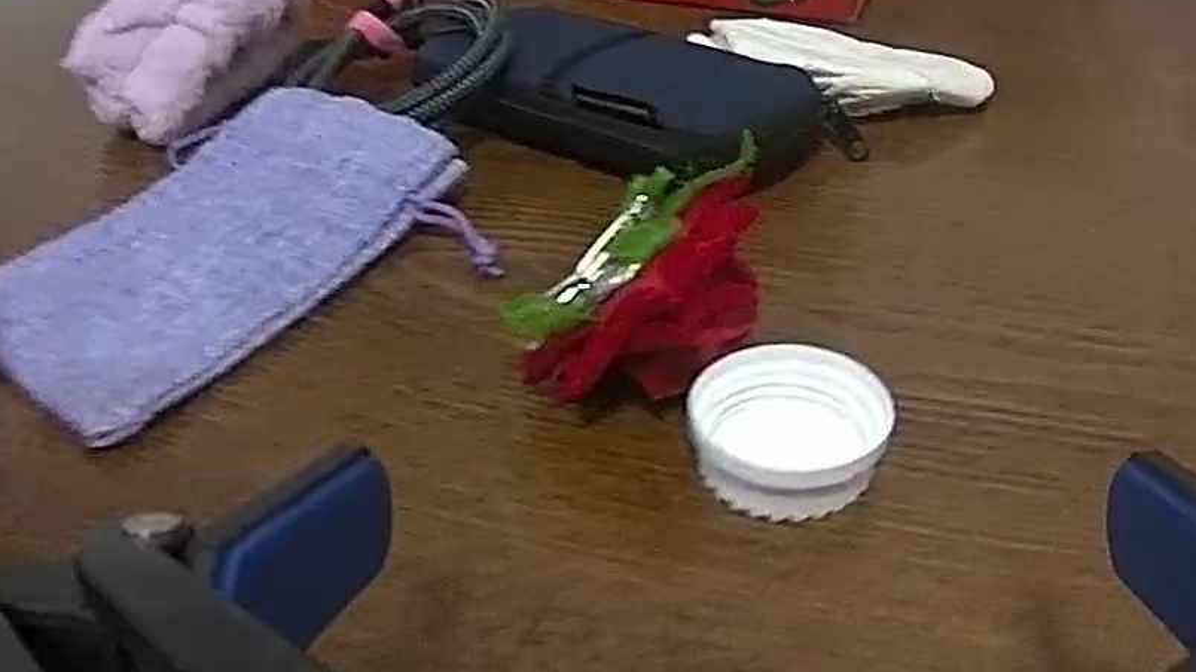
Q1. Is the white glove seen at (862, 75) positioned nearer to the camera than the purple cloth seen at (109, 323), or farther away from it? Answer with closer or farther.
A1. farther

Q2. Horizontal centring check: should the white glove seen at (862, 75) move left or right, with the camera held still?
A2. left

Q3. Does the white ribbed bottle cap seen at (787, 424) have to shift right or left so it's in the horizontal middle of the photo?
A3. left

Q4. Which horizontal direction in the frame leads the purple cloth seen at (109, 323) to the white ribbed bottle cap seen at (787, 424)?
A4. right

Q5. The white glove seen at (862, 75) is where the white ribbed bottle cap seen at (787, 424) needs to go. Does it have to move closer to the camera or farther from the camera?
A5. farther

